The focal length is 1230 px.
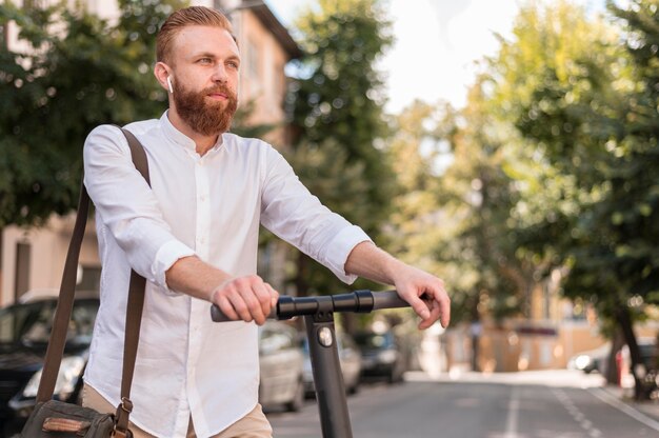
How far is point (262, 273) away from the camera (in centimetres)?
3238

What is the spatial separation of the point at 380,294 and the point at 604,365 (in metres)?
35.5

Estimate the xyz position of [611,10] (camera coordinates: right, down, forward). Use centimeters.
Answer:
(371, -276, 1622)

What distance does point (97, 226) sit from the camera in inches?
102

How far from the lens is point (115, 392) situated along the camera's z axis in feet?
8.20

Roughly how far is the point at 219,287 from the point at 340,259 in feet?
1.81

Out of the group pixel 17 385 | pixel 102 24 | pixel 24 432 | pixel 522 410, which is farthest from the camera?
pixel 522 410

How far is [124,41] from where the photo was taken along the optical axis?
49.8ft

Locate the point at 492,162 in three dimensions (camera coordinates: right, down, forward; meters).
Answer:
(7.13, -2.47, 53.91)

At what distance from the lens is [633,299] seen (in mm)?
19094

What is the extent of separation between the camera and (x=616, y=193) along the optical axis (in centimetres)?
1786

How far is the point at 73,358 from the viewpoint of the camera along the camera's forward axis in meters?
10.9

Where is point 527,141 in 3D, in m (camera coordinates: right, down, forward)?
(3.96, -1.54, 24.55)

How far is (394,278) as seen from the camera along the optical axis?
2.31 m

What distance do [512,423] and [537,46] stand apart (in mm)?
9153

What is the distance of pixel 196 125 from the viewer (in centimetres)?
261

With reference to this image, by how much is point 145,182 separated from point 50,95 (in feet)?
43.1

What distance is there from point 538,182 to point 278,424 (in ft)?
33.6

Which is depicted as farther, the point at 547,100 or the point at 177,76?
the point at 547,100

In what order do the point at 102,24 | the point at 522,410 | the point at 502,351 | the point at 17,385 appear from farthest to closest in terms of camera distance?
the point at 502,351 → the point at 522,410 → the point at 102,24 → the point at 17,385

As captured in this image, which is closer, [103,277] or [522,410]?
[103,277]

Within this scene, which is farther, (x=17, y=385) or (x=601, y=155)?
(x=601, y=155)

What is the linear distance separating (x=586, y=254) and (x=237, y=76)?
685 inches
